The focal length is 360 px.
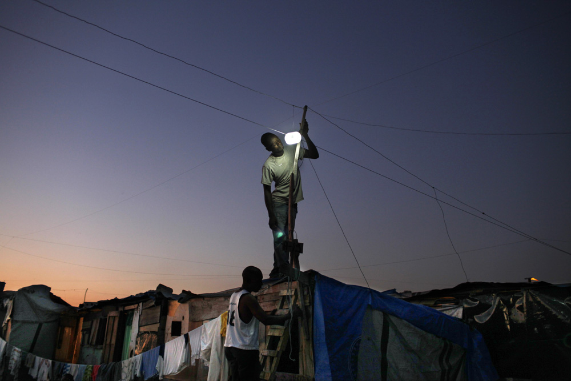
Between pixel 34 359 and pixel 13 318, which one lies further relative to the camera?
pixel 13 318

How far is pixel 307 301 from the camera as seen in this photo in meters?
5.06

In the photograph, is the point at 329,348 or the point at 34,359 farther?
the point at 34,359

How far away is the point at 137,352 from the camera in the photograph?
38.3 feet

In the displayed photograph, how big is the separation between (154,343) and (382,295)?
8078 mm

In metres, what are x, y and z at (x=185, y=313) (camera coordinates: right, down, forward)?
(-2.76, 3.38, 9.91)

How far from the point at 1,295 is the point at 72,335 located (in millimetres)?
3437

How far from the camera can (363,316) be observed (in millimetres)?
5324

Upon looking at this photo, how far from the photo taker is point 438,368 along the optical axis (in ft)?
20.7

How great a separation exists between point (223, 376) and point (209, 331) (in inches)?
31.5

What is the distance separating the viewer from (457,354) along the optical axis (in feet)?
22.4

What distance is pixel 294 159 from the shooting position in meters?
6.47

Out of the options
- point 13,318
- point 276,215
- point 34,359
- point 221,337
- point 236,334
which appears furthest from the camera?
point 13,318

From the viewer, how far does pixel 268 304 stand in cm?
603

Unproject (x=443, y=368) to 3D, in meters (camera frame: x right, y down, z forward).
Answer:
(2.81, 3.16, 6.41)

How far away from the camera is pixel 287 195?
6.85 m

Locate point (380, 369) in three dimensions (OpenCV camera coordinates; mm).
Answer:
(1413, 2657, 5352)

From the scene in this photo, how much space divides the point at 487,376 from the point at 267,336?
16.3ft

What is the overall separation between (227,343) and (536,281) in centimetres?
729

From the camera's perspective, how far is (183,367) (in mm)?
6707

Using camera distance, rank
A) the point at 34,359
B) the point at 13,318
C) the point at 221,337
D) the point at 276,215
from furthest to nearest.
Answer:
1. the point at 13,318
2. the point at 34,359
3. the point at 276,215
4. the point at 221,337

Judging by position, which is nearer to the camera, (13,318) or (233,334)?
(233,334)

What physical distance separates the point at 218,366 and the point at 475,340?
5.22 metres
